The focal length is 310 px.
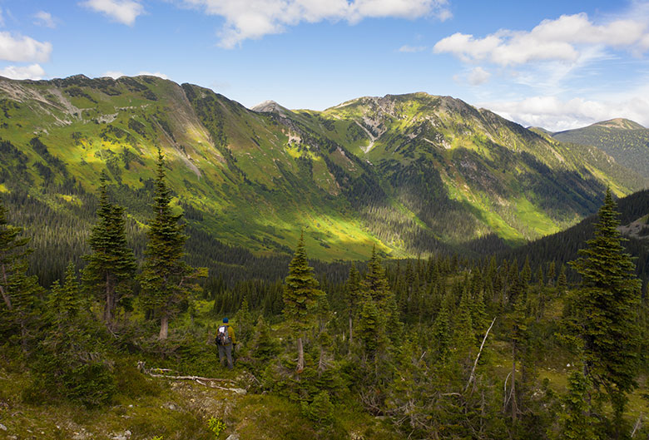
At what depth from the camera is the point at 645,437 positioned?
690 inches

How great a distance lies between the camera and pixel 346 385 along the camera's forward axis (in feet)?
81.9

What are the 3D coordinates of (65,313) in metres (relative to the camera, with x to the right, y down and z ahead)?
(-16.73, 6.07, 19.77)

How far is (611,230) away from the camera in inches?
819

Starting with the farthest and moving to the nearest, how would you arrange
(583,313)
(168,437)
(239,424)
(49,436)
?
(583,313) > (239,424) > (168,437) > (49,436)

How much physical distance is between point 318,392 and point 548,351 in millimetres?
56408

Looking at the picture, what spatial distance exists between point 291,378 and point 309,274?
7.49m

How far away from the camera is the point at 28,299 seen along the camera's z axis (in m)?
20.9

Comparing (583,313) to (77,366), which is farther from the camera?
(583,313)

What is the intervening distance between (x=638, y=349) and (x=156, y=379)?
31.6m

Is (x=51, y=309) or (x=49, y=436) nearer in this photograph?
(x=49, y=436)

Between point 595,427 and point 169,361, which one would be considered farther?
point 169,361

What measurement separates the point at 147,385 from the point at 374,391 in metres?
16.6

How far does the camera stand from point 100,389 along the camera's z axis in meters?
14.9

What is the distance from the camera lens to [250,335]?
44438 millimetres

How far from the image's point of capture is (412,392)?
70.6 feet

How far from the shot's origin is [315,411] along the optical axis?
1848 cm

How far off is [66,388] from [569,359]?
70628 mm

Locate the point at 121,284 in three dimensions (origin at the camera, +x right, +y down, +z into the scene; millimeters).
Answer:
(-18477, 5819, 27812)

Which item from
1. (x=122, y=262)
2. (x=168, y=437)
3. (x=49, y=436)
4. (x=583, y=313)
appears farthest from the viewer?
(x=122, y=262)

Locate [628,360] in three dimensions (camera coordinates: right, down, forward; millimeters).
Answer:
(19397, 8969, 19531)

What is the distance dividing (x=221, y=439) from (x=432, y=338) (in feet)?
155

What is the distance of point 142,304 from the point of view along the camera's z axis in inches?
975
